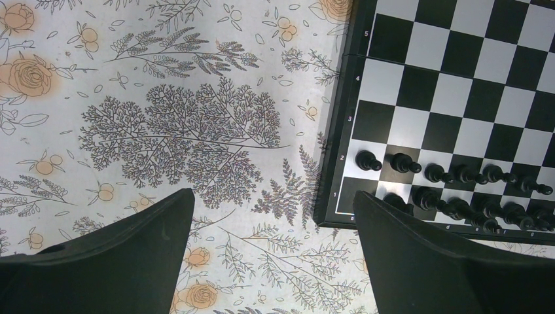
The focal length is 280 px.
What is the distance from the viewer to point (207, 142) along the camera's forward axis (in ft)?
0.744

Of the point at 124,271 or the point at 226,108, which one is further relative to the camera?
the point at 226,108

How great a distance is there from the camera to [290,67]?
22.4 centimetres

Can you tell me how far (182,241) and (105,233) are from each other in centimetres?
4.7

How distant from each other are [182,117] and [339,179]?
13.5 centimetres

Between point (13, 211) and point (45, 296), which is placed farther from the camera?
point (13, 211)

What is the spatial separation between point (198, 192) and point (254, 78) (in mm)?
104

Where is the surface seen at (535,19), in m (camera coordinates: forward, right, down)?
(0.227, 0.208, -0.114)

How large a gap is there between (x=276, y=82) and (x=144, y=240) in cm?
16.4

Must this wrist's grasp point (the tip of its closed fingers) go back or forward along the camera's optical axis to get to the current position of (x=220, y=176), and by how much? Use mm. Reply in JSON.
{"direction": "forward", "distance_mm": 85}

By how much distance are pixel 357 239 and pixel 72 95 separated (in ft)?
0.871

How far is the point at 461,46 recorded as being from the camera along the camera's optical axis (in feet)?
0.731

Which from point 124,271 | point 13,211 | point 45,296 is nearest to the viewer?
point 45,296

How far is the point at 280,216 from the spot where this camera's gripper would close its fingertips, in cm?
10.5

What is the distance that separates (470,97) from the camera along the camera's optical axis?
0.765ft

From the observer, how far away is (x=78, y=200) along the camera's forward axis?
0.728 feet

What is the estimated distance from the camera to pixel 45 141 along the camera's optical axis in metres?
0.210

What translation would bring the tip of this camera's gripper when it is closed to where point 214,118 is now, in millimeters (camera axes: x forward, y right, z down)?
(74, -49, -52)

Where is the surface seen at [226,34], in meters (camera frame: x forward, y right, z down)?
(0.212, -0.040, -0.095)

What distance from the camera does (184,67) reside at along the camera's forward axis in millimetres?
213

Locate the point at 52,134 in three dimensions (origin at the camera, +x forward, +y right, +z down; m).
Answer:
(0.209, -0.170, -0.019)

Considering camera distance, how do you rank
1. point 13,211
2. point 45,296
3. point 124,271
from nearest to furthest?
point 45,296
point 124,271
point 13,211

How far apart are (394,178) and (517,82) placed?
13.2 cm

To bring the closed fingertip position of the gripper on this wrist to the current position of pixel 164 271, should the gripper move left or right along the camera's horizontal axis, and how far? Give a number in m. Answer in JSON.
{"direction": "left", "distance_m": 0.043}

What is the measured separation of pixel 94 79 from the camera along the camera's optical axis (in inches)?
8.09

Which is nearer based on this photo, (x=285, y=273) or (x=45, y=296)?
(x=45, y=296)

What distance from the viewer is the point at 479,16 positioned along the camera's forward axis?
0.220m
